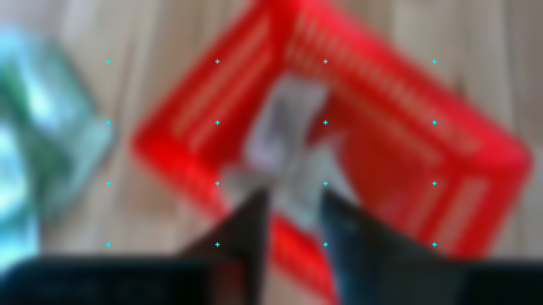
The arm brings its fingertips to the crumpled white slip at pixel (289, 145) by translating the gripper 1 mm to the left, 2 mm up and 67 mm forward.
